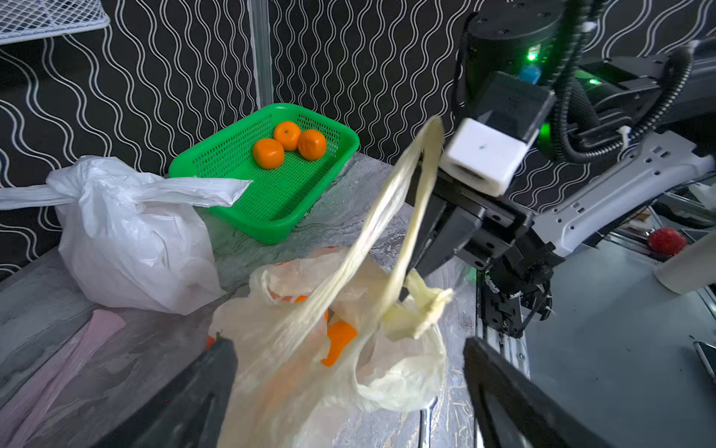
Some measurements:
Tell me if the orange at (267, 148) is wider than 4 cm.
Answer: yes
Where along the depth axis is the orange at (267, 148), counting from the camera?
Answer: 61.5 cm
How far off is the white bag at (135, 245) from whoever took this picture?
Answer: 29.3 cm
